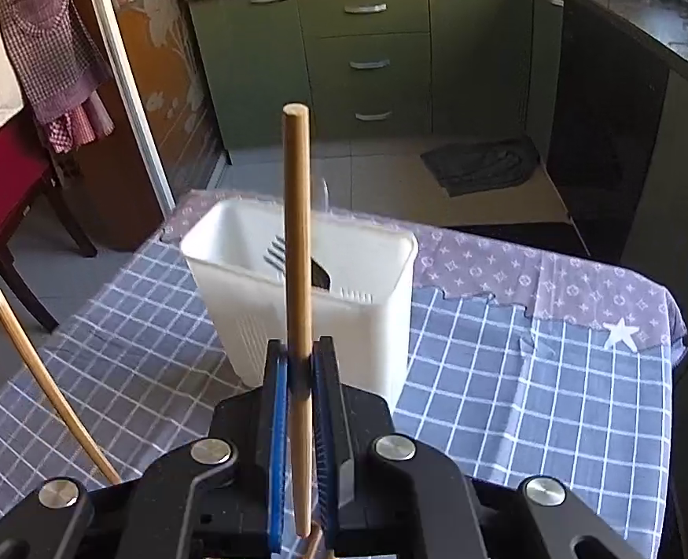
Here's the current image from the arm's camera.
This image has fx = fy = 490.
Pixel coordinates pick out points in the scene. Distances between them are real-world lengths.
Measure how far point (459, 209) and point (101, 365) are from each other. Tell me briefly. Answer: About 57 inches, straight-line.
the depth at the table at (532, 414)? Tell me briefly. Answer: Looks like 14 inches.
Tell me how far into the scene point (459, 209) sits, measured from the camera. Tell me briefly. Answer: 67 inches, roughly.
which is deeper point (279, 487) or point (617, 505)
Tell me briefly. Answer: It's point (617, 505).
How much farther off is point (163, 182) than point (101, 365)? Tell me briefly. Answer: Roughly 38 inches.
